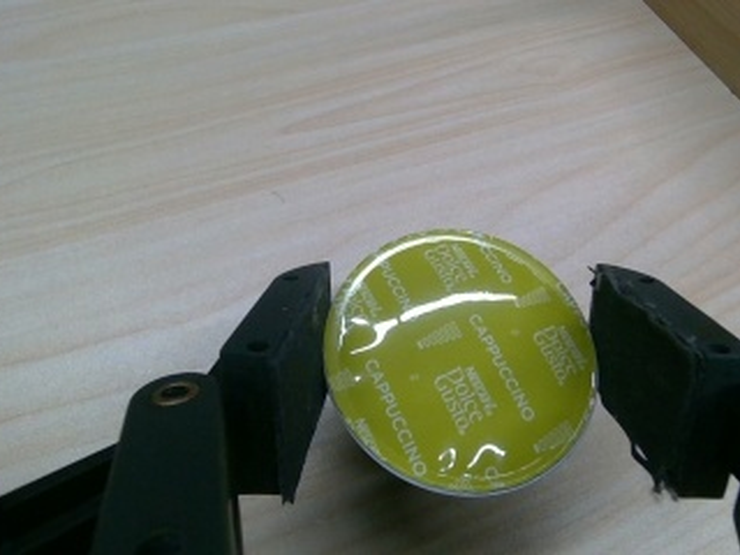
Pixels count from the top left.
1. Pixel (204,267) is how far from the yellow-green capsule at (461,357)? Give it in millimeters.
88 millimeters
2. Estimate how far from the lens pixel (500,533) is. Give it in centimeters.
Roughly 10.9 centimeters from the viewpoint.
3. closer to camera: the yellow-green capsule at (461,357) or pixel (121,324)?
The yellow-green capsule at (461,357) is the nearer one.
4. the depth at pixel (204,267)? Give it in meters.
Roughly 0.143 meters from the viewpoint.
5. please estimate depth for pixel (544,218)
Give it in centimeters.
Roughly 15.2 centimeters from the viewpoint.
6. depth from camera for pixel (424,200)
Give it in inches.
Pixel (424,200) sits about 6.1 inches away.
